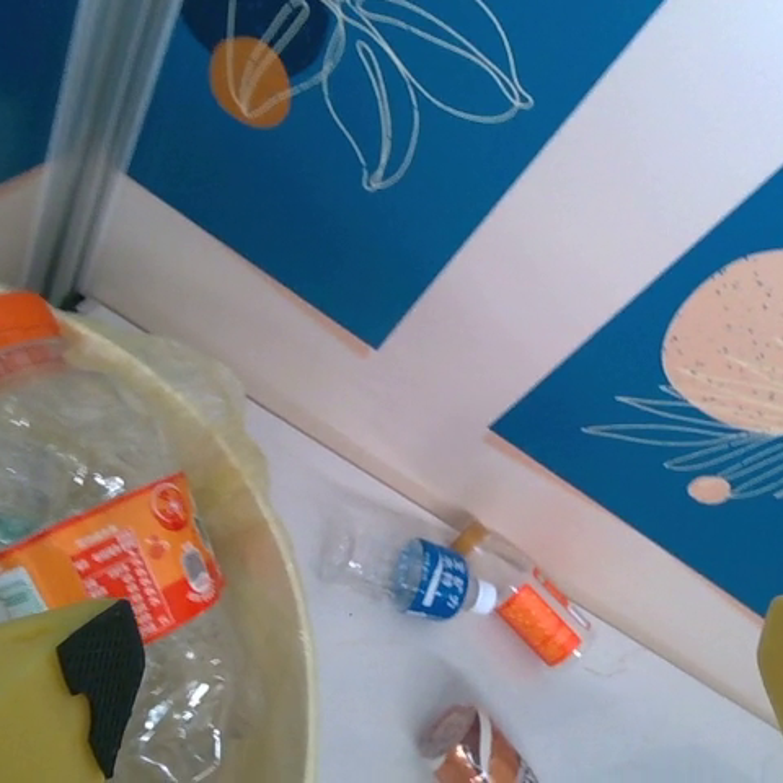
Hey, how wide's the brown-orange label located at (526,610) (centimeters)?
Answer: About 4.1 centimeters.
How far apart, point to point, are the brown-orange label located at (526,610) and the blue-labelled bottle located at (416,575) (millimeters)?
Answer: About 124 millimeters.
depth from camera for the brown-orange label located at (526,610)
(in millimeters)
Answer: About 599 millimeters.
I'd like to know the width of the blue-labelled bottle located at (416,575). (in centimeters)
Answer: About 6.2 centimeters.
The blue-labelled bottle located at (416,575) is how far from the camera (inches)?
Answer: About 21.5 inches.
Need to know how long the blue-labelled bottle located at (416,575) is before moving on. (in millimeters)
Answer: About 164 millimeters.
